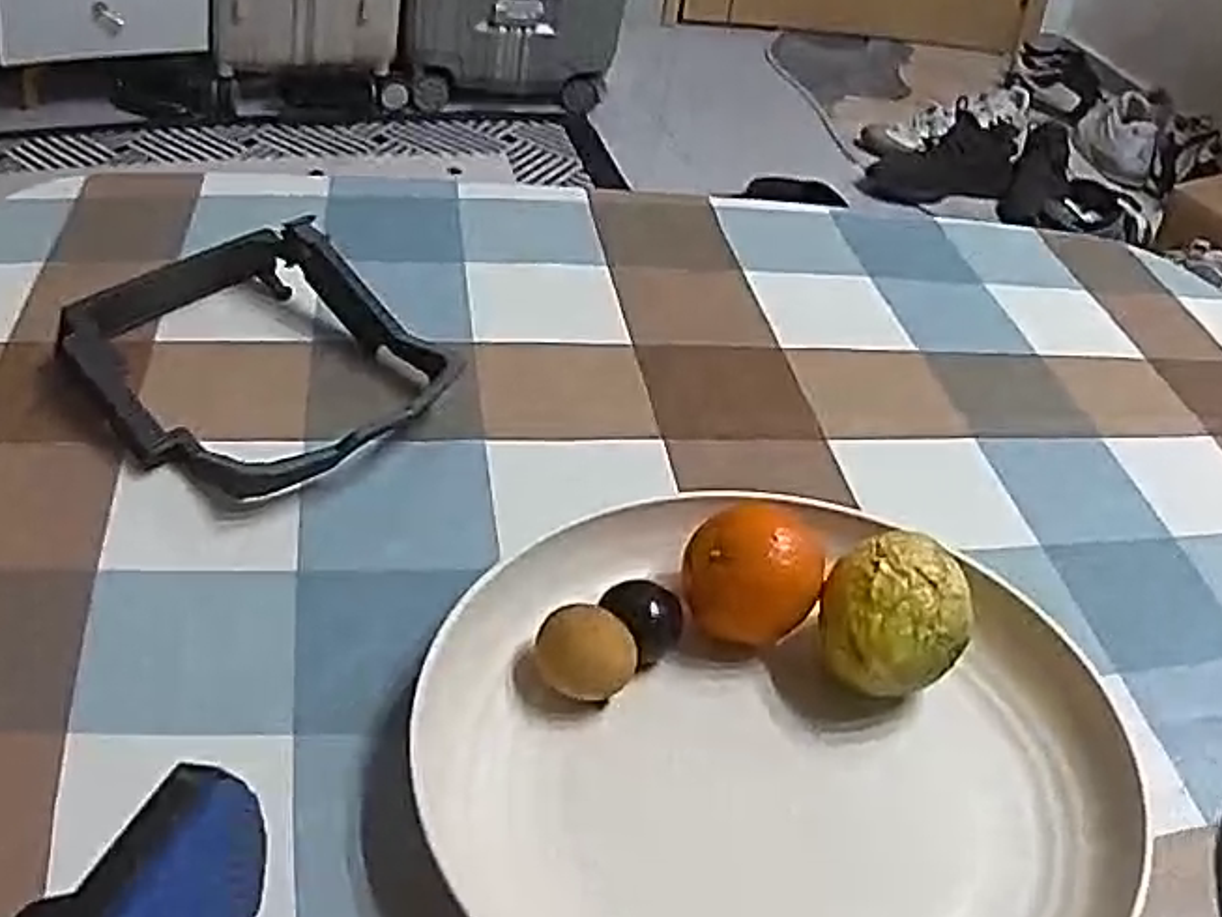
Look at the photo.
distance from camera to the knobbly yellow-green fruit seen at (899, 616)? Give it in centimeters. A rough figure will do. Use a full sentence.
The knobbly yellow-green fruit seen at (899, 616) is at a depth of 31 cm.
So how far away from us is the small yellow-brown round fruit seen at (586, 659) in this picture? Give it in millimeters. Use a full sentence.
The camera sees the small yellow-brown round fruit seen at (586, 659) at a depth of 304 mm.
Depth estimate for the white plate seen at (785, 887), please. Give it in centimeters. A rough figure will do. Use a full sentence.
In this image, the depth of the white plate seen at (785, 887) is roughly 28 cm.
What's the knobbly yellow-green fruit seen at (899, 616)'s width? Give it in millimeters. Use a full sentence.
The breadth of the knobbly yellow-green fruit seen at (899, 616) is about 43 mm.
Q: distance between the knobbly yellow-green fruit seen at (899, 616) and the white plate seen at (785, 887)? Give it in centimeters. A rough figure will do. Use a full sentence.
The distance of the knobbly yellow-green fruit seen at (899, 616) from the white plate seen at (785, 887) is about 8 cm.
